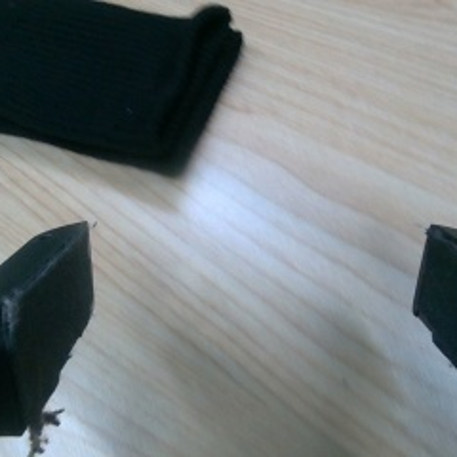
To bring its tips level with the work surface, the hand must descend 0.8 inches.
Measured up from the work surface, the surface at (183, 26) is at 0.7 inches.
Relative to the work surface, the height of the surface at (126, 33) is 0.6 inches.
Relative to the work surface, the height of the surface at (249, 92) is 0.0 inches.
